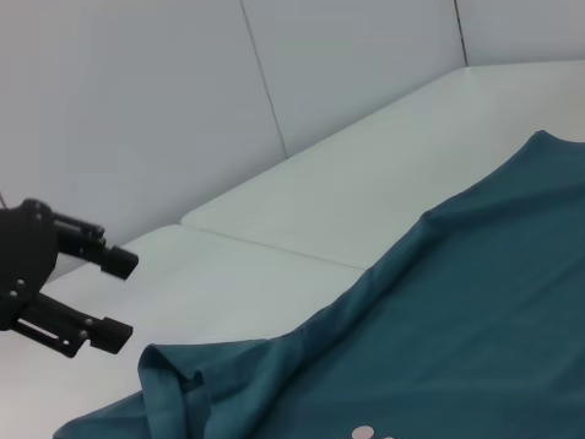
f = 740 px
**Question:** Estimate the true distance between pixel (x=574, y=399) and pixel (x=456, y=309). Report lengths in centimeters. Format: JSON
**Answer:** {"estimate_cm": 13.5}

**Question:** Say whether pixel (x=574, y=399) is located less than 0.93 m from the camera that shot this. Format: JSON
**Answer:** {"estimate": true}

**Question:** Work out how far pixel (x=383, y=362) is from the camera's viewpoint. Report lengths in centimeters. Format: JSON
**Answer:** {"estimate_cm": 52.5}

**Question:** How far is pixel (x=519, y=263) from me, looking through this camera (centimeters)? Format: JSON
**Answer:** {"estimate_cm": 59.8}

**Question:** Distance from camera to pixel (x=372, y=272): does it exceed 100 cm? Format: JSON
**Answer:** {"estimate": false}

